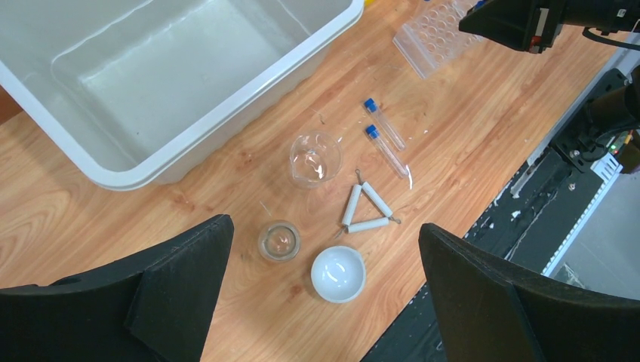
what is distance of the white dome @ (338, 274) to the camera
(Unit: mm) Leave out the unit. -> 387
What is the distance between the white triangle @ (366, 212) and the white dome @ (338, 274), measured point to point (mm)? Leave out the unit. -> 87
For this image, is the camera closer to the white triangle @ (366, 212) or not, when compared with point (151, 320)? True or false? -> false
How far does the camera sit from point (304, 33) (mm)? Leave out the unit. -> 415
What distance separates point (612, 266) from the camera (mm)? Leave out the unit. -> 476
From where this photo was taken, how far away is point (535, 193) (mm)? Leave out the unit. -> 476
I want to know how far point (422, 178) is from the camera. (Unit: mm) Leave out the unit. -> 445
